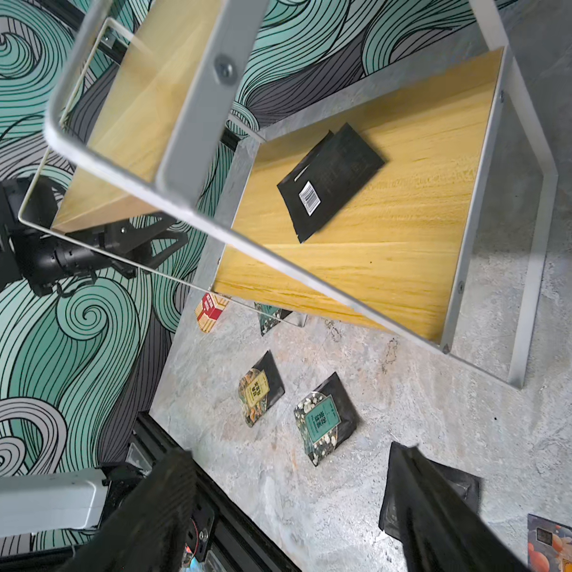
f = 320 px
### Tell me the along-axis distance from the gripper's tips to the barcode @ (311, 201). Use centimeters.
23.0

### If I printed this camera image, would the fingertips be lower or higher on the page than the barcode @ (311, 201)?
lower

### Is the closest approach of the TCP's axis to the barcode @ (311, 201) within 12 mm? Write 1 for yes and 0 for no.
0

